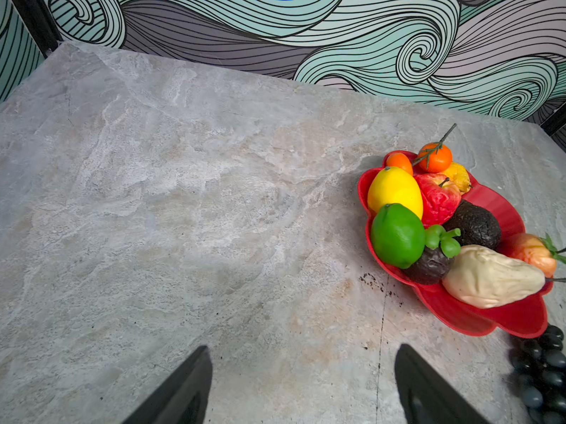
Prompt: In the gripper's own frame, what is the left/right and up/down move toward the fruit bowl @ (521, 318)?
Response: 23.8 centimetres to the right and 11.7 centimetres down

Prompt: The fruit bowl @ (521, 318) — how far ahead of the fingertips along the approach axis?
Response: ~11.9 centimetres

